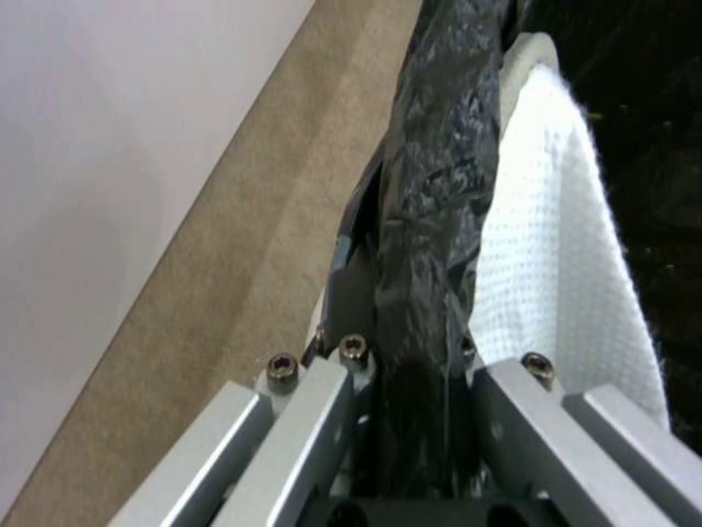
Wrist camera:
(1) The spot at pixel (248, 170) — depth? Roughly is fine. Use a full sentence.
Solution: The spot at pixel (248, 170) appears at a camera distance of 67 cm.
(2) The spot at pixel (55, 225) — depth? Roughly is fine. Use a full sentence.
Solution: The spot at pixel (55, 225) appears at a camera distance of 34 cm.
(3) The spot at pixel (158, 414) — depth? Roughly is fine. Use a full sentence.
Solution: The spot at pixel (158, 414) appears at a camera distance of 47 cm.
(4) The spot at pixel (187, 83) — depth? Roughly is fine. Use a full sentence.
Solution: The spot at pixel (187, 83) appears at a camera distance of 48 cm.
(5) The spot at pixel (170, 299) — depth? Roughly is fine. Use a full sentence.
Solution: The spot at pixel (170, 299) appears at a camera distance of 54 cm.
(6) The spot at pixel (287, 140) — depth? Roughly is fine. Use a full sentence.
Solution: The spot at pixel (287, 140) appears at a camera distance of 73 cm.
